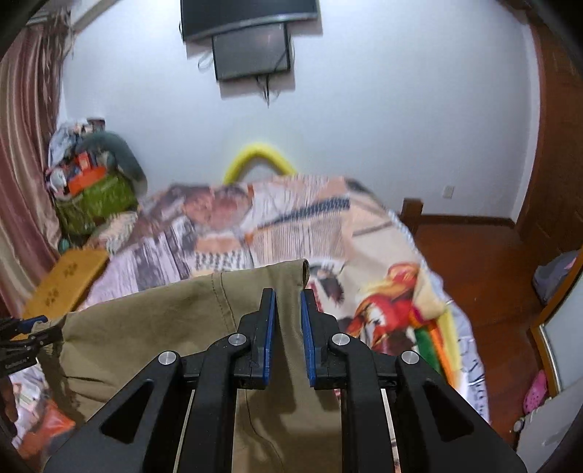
Operator: Depth of pixel (276, 364) from the viewer?
Robot: ~11.2 centimeters.
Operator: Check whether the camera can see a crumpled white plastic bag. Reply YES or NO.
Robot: NO.
Operator: The wall-mounted screen @ (252, 51) is it farther from camera than pixel (471, 187)? Reply YES or NO. (Use "skip" if it's out of view.)
Robot: NO.
